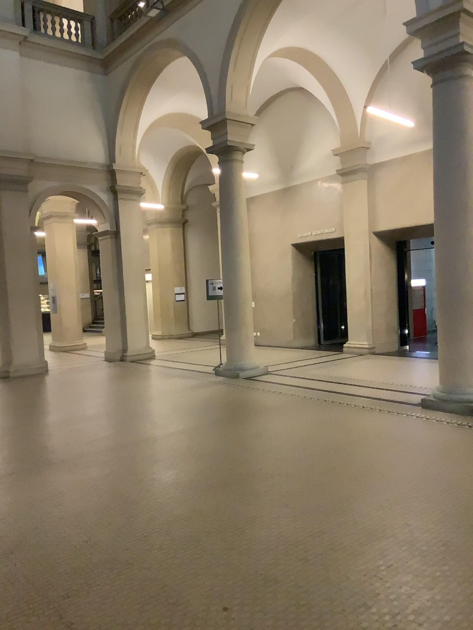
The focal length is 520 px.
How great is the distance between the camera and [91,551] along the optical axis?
319cm

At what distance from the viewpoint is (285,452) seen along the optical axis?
4828mm

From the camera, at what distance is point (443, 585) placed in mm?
2678

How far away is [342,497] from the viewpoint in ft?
12.5

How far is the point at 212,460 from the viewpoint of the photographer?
4.75m

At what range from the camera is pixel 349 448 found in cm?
486

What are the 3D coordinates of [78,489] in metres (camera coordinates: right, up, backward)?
(-1.25, -1.45, -4.16)

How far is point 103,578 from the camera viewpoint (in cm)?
289

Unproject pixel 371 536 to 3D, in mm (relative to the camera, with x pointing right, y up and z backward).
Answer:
(839, -1405, -3211)

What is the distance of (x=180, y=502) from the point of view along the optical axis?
387 centimetres

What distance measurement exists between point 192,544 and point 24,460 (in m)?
2.37

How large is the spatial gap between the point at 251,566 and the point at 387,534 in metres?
0.90

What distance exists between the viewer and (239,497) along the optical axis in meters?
3.90

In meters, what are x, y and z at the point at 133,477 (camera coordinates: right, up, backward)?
(-0.86, -1.42, -4.39)
